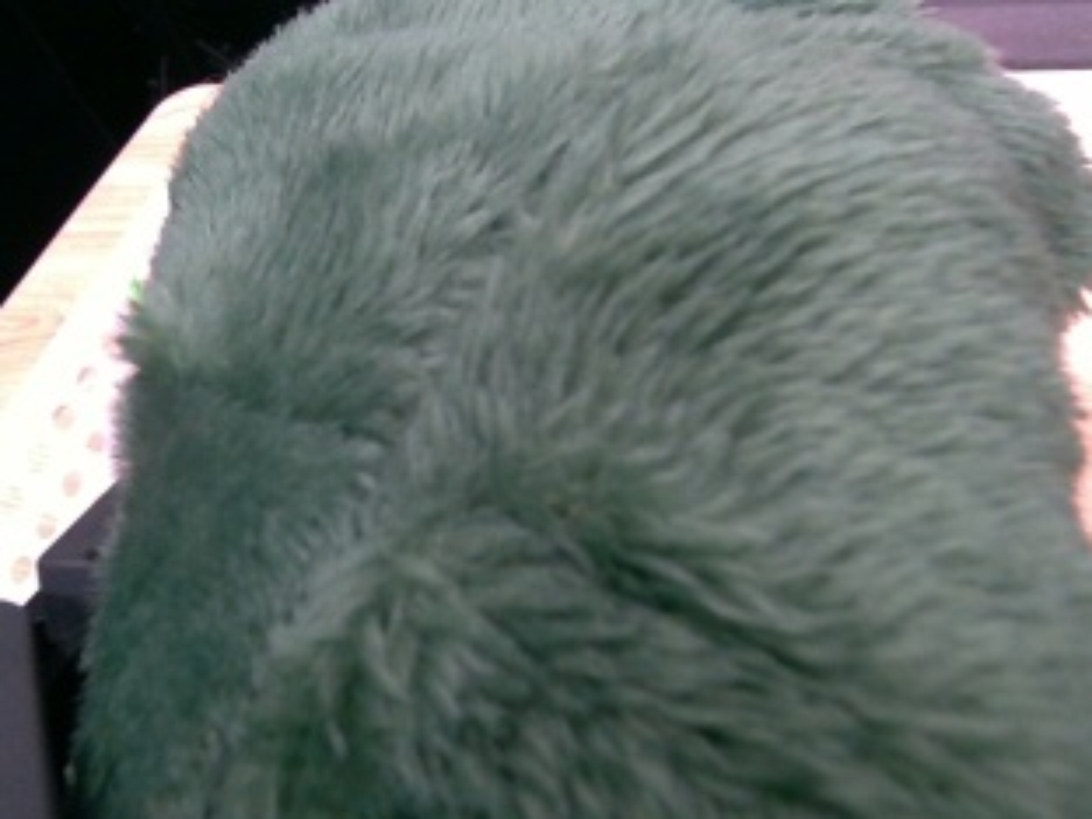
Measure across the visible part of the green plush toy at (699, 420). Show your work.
True size ≈ 7.6 cm
Edges: (127, 420), (1072, 420)
Size in the image = 1072 - 127 = 945 px
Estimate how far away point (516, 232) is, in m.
0.061
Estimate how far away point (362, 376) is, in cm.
6.2
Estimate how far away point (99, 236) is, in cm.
40.5
